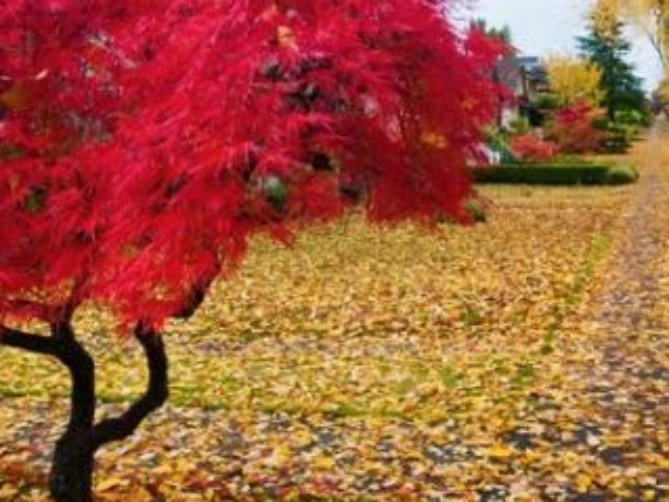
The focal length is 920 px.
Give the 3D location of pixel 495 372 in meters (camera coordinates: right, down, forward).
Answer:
(1.45, 1.06, 8.23)

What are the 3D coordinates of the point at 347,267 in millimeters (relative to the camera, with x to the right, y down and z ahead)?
(213, 223, 13992)

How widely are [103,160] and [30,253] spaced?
0.61 meters

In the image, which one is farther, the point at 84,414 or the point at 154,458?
the point at 154,458

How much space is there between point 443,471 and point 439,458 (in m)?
0.23

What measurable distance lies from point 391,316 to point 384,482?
4924mm

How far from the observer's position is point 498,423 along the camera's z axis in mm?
6896

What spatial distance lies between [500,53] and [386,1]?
2.62 ft

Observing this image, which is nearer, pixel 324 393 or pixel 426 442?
pixel 426 442

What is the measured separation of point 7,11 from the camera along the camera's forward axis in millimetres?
3977

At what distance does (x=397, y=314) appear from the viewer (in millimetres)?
10886

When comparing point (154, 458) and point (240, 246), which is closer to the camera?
point (240, 246)

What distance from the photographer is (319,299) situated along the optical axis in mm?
11872

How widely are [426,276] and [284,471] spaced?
23.8 feet

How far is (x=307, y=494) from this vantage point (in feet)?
18.9

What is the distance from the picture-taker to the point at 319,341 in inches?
386

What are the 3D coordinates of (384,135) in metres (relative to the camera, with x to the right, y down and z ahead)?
(0.23, -0.53, 4.14)

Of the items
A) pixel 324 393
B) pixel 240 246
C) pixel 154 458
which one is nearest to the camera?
pixel 240 246

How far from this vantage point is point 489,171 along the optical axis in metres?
30.9

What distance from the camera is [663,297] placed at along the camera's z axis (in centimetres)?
1099

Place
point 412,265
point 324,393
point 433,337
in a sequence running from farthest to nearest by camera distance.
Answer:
point 412,265 > point 433,337 > point 324,393

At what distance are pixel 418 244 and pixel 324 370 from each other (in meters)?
7.79

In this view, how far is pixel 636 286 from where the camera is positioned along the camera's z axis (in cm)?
1179
